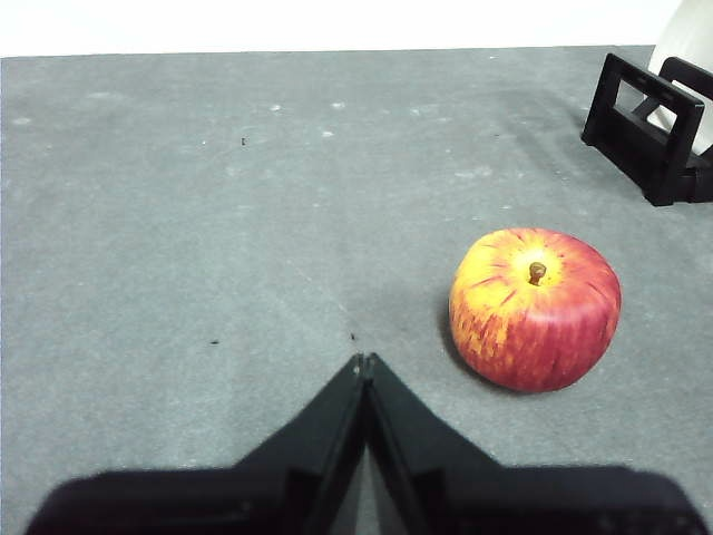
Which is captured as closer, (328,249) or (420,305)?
(420,305)

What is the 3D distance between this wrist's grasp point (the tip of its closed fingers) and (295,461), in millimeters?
54

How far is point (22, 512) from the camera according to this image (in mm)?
196

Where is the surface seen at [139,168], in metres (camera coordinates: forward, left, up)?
(0.413, 0.183, 0.081)

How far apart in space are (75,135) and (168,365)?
310 mm

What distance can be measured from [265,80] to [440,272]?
1.258 ft

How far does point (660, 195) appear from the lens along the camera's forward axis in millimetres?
381

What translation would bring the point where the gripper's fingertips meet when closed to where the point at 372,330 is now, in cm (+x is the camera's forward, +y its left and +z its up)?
(14.3, -0.4, -0.7)

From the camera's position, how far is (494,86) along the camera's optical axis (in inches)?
22.96

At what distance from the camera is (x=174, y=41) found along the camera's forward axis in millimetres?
650

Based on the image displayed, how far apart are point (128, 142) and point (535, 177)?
1.156 feet

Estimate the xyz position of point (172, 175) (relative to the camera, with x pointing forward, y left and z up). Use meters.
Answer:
(0.406, 0.154, 0.074)

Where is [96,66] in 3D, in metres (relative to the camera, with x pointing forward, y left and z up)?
(0.612, 0.323, 0.243)

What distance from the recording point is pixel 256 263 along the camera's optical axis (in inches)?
12.59

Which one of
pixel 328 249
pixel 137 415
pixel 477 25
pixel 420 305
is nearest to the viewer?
pixel 137 415

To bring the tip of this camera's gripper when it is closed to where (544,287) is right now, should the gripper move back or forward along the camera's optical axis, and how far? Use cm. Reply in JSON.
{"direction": "forward", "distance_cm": 7.9}

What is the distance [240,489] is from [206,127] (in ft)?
1.555

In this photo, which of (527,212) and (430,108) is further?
(430,108)

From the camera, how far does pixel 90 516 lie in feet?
0.170

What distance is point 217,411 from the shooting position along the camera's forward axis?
0.766ft

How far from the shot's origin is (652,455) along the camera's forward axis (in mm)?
220

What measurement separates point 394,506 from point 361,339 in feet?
0.606

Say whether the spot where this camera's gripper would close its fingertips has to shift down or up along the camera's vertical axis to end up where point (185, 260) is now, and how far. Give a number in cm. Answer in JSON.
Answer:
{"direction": "up", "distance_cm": 3.2}

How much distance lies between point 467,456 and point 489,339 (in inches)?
5.51

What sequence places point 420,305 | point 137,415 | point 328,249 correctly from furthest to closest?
point 328,249, point 420,305, point 137,415

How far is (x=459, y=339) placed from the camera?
0.235m
